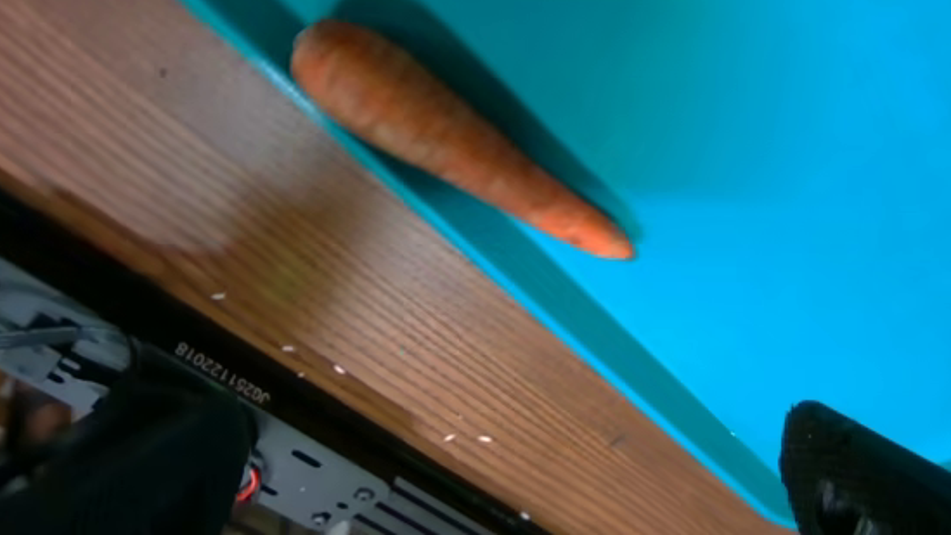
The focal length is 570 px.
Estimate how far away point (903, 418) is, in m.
0.26
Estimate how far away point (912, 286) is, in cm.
21.5
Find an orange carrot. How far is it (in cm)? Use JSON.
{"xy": [359, 75], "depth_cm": 15.7}
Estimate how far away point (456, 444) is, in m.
0.30
